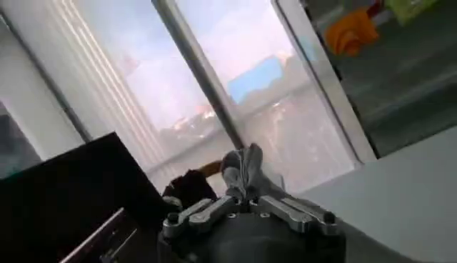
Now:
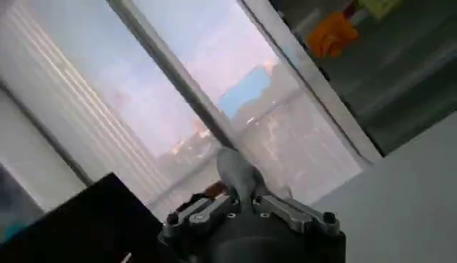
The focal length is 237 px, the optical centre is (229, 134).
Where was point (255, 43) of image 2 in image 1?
[273, 30]
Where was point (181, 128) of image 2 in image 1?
[186, 105]
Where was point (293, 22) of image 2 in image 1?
[314, 14]
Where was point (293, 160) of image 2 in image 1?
[291, 153]
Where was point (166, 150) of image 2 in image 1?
[168, 125]
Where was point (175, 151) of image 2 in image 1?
[177, 128]
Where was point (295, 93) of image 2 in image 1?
[305, 88]
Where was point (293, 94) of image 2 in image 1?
[303, 89]
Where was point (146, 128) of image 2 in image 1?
[151, 99]
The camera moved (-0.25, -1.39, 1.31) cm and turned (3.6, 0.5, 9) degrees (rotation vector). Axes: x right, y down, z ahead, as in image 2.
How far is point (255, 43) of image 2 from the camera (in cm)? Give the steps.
In image 1: (273, 30)
Lens distortion: small
Corrected for the turn = (273, 30) rotated by (-3.6, -0.5, -9) degrees = (255, 42)
Shift in y = 42 − 43 = -1 px, too small to triangulate
Depth ≈ 163.7 cm
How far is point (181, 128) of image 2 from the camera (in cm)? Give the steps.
In image 1: (186, 105)
Lens distortion: small
Corrected for the turn = (186, 105) rotated by (-3.6, -0.5, -9) degrees = (181, 127)
Shift in y = 127 − 128 = -1 px, too small to triangulate
Depth ≈ 187.1 cm
